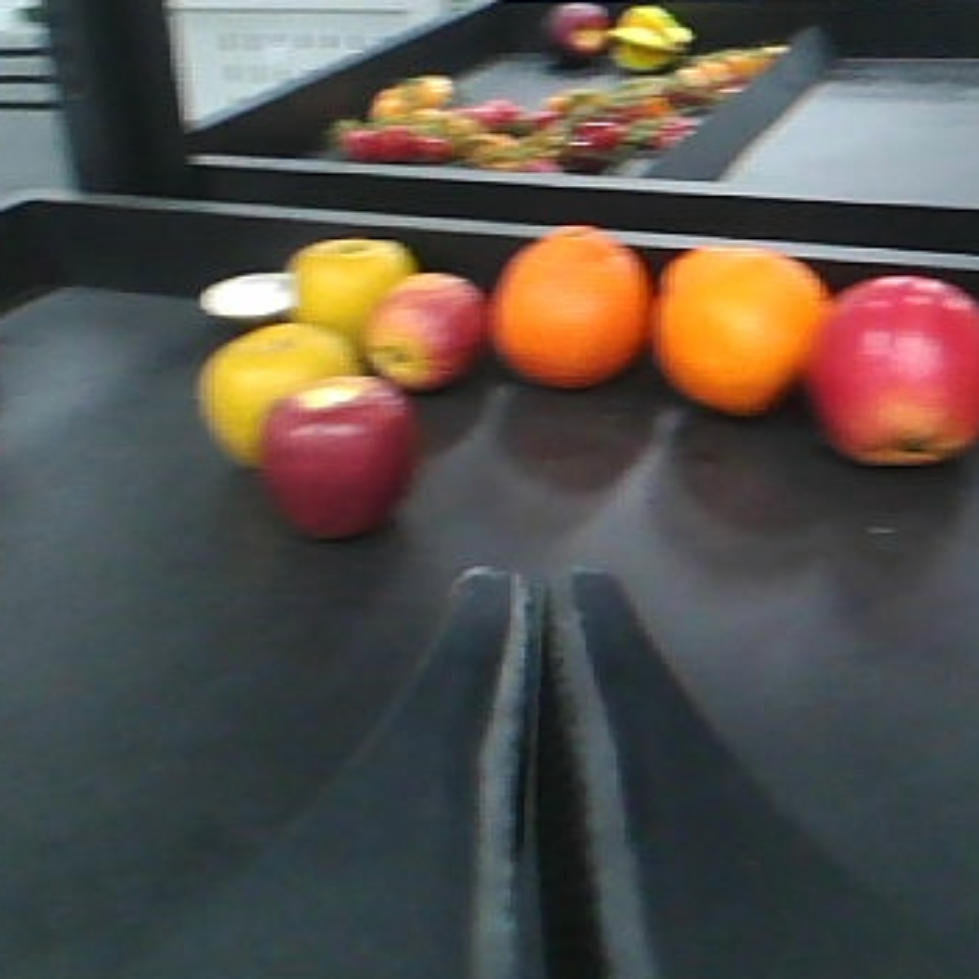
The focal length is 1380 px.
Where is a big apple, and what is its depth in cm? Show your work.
Location: (905, 366)
Opposite edges: (907, 277), (907, 464)
Size in pixels = 464 − 277 = 187 px
True size ≈ 9.4 cm
Depth = focal length × true size ÷ size in pixels = 1380 × 9.4 ÷ 187 = 69.4 cm
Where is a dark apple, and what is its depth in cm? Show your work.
Location: (341, 453)
Opposite edges: (337, 380), (337, 539)
Size in pixels = 539 − 380 = 159 px
True size ≈ 7.9 cm
Depth = focal length × true size ÷ size in pixels = 1380 × 7.9 ÷ 159 = 68.6 cm
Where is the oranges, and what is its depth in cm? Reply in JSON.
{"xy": [573, 305], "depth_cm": 79.6}
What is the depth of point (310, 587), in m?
0.652
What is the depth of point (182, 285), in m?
1.038
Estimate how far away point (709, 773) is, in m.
0.085
